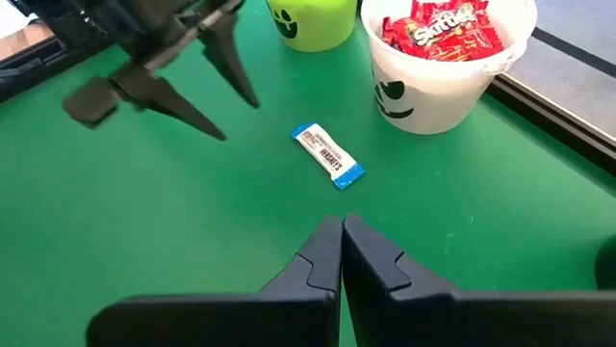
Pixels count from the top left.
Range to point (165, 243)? Around 0.324 m
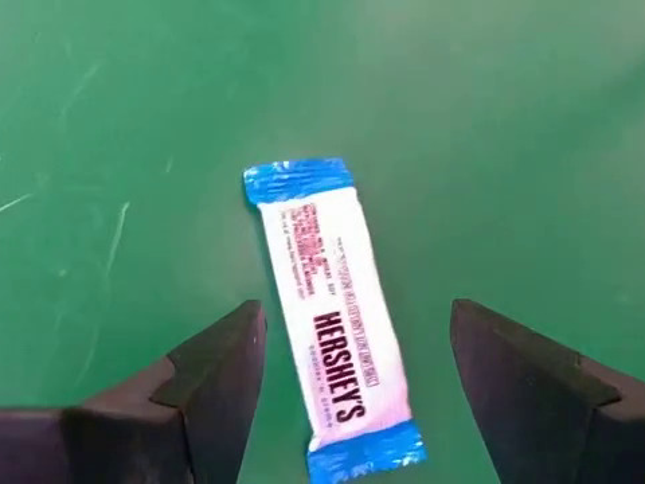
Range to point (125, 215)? Around 0.127 m
